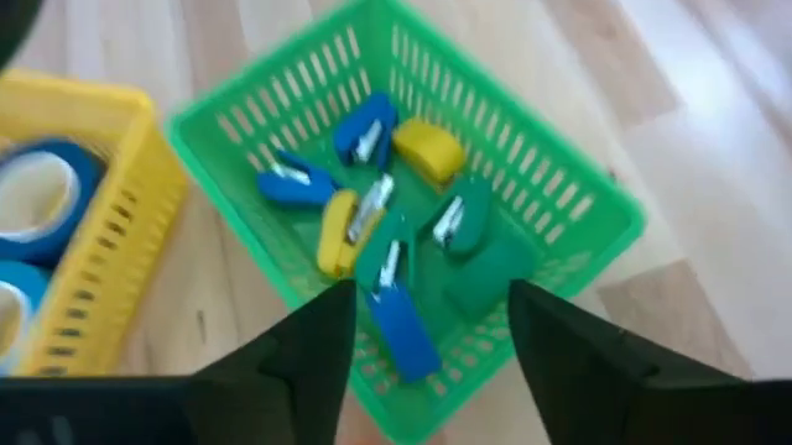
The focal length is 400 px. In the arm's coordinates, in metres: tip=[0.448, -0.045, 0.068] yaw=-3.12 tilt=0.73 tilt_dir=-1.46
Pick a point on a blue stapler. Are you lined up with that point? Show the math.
Blue stapler: at (402, 328)
Where the gripper would land if lowered vertically: (436, 331)
Offset right in the image ≈ -0.013 m
Offset up in the image ≈ -0.002 m
Image right, in the arm's axes = (cos(yaw), sin(yaw)) = (cos(-3.12), sin(-3.12)) = (-1.000, -0.022)
Image up, in the arm's axes = (-sin(yaw), cos(yaw)) = (0.022, -1.000)
Move = offset right × image right + offset up × image up = -0.013 × (-1.000, -0.022) + (-0.002) × (0.022, -1.000) = (0.013, 0.002) m
Target = tip + move = (0.448, -0.045) + (0.013, 0.002) = (0.461, -0.043) m
Distance to move = √(0.013² + 0.002²) = 0.013 m
Lined up (within 0.02 m)? 0.013 < 0.02, so yes
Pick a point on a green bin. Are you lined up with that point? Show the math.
Green bin: at (563, 173)
Where the gripper would land if lowered vertically: (436, 331)
Offset right in the image ≈ 0.050 m
Offset up in the image ≈ 0.052 m
Image right, in the arm's axes = (cos(yaw), sin(yaw)) = (cos(-3.12), sin(-3.12)) = (-1.000, -0.022)
Image up, in the arm's axes = (-sin(yaw), cos(yaw)) = (0.022, -1.000)
Move = offset right × image right + offset up × image up = 0.050 × (-1.000, -0.022) + 0.052 × (0.022, -1.000) = (-0.049, -0.053) m
Target = tip + move = (0.448, -0.045) + (-0.049, -0.053) = (0.399, -0.098) m
Distance to move = √((-0.049)² + (-0.053)²) = 0.072 m
Lined up (within 0.02 m)? 0.072 ≥ 0.02, so no
